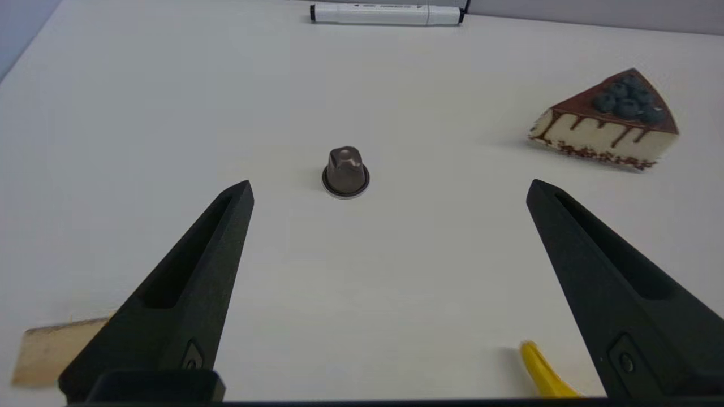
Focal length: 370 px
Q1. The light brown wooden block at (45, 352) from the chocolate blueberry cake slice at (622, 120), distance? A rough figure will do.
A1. 0.39 m

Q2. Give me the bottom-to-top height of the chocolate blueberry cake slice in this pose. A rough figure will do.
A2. 0.05 m

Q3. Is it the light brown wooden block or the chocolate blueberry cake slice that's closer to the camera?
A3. the light brown wooden block

